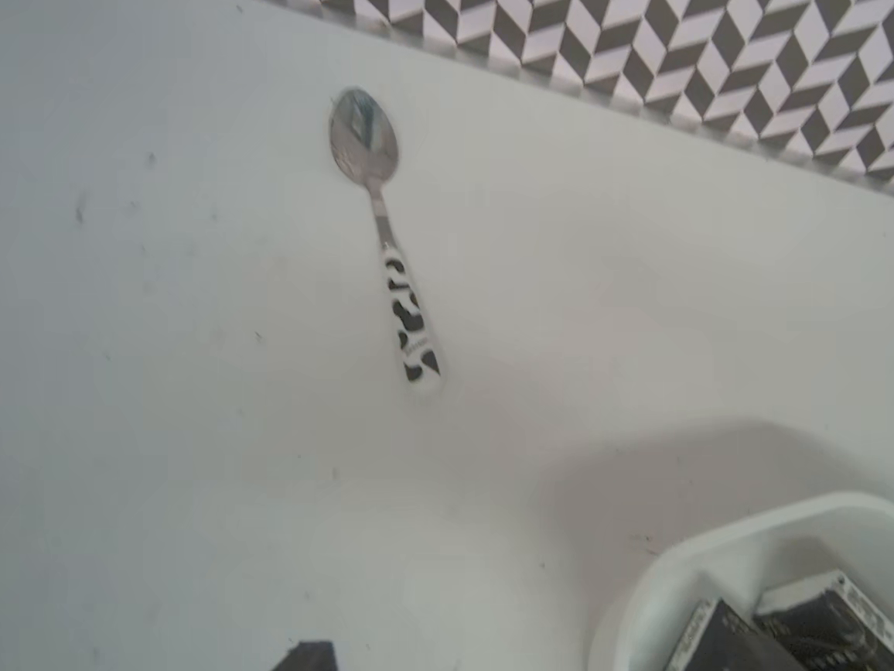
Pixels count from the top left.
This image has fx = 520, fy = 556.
**Question:** For this frame, decide whether the end effector is aligned with the black-and-white handle @ x=410, y=316 to within 0.92 inches. Format: JSON
**Answer:** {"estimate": false}

**Question:** Forward gap along the gripper's axis between gripper tips and the black-and-white handle @ x=410, y=316? [inches] Format: JSON
**Answer:** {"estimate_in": 7.6}

